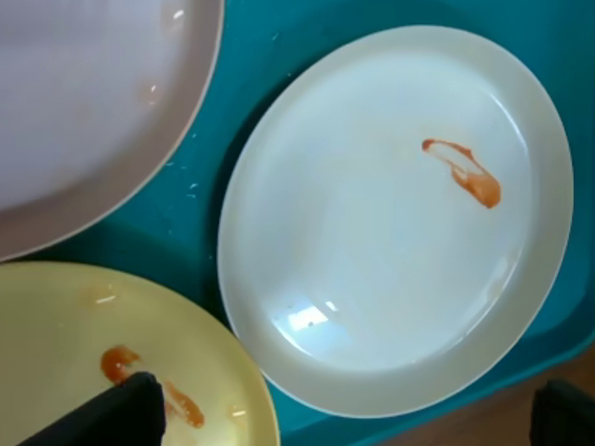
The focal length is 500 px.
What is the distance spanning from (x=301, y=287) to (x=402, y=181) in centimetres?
7.0

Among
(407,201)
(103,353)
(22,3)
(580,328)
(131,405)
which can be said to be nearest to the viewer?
(131,405)

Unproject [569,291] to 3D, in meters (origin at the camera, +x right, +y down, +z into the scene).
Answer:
(0.172, 0.044, 0.298)

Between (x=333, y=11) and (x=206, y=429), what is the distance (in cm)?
19.3

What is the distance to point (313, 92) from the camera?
214 mm

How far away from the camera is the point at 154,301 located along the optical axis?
206 mm

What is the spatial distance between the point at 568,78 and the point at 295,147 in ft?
0.525

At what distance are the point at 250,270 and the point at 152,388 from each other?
12.7cm

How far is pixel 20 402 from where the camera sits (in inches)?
8.13

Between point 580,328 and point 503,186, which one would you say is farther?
point 580,328

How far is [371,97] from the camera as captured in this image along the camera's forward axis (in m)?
0.223

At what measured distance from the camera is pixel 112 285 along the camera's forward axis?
0.658ft

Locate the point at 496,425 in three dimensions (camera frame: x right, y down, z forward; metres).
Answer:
(0.128, 0.131, 0.308)

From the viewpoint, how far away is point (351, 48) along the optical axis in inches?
8.35

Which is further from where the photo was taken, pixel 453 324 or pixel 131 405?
pixel 453 324

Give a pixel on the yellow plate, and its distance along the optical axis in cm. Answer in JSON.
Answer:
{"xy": [9, 376], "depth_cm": 20.3}

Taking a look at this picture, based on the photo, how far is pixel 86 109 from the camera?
19.1 centimetres

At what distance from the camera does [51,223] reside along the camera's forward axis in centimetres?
19.2
